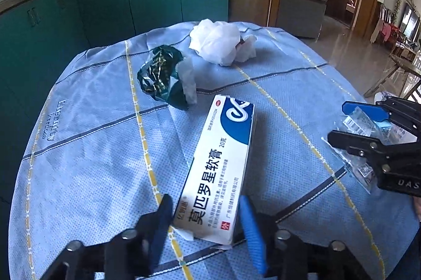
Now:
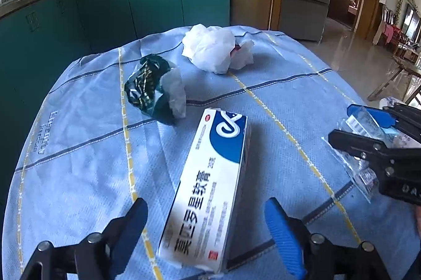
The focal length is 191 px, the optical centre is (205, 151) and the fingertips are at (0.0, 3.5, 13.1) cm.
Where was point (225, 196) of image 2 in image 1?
[235, 172]
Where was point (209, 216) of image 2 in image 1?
[221, 189]
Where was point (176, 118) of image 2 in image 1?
[189, 104]
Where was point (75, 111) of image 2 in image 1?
[84, 100]
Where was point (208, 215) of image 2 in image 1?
[220, 188]
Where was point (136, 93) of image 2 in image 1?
[149, 81]
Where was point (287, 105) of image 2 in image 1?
[289, 95]
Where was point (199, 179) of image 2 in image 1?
[211, 156]
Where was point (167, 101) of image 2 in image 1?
[181, 87]
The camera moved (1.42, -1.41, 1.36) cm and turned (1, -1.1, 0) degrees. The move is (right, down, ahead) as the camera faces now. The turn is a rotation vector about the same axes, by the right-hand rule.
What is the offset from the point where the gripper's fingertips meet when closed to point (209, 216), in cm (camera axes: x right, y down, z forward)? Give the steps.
Match in image 1: (221, 189)
Lens distortion: too large to triangulate
Depth by eye ≈ 11.5 cm
Right of the camera ≈ 0.3 cm
Down from the camera ≈ 4.1 cm
Offset = (right, down, depth) - fingertips = (0.3, 4.1, 11.5) - (0.0, 3.5, 13.1) = (0.3, 0.6, -1.6) cm
If I closed now, would that point be between the fingertips? yes
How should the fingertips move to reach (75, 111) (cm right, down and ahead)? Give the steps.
Match in image 1: (84, 100)
Lens distortion: too large to triangulate
Depth by eye ≈ 22.2 cm
Right of the camera ≈ -18.4 cm
Down from the camera ≈ -5.7 cm
Offset = (right, down, depth) - fingertips = (-18.4, -5.7, 22.2) - (0.0, 3.5, 13.1) = (-18.4, -9.2, 9.1) cm
If I closed now, would that point be between the fingertips? no
